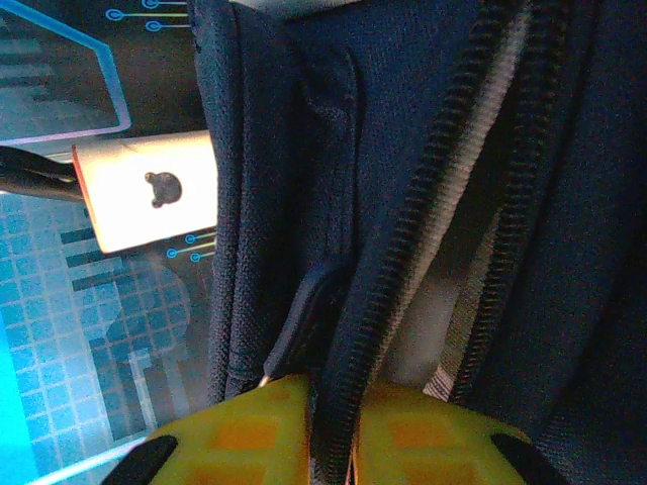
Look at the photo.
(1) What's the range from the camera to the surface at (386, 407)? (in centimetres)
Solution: roughly 7.2 cm
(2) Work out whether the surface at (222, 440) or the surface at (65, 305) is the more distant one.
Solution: the surface at (65, 305)
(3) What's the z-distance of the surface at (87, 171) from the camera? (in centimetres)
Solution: roughly 43.2 cm
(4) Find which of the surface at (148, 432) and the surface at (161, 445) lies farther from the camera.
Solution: the surface at (148, 432)
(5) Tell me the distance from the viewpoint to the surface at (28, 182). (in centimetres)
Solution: roughly 47.0 cm
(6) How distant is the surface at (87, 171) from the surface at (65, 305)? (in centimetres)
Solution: roughly 35.8 cm
